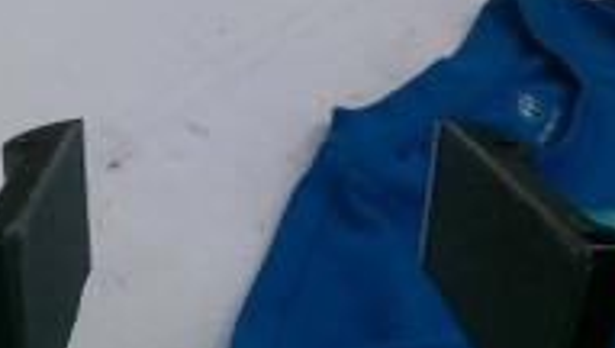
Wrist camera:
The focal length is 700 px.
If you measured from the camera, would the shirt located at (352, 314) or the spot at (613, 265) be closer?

the spot at (613, 265)

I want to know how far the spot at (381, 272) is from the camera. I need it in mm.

approx. 205mm

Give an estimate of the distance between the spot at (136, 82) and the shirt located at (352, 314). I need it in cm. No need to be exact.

approx. 11cm

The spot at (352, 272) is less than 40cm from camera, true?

yes

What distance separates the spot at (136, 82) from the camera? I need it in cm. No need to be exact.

approx. 24cm

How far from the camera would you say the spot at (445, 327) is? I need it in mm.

approx. 200mm

